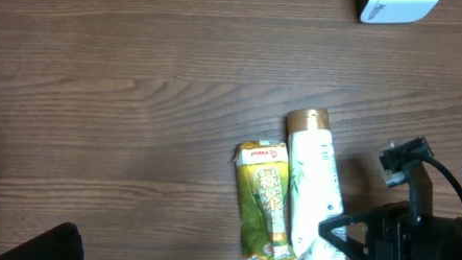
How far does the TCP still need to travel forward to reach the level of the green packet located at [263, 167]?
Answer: About 24.0 centimeters.
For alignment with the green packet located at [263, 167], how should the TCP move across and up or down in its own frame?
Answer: Right by 1.0 centimeters, then down by 13.3 centimeters.
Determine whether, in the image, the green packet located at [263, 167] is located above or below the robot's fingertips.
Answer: Above.
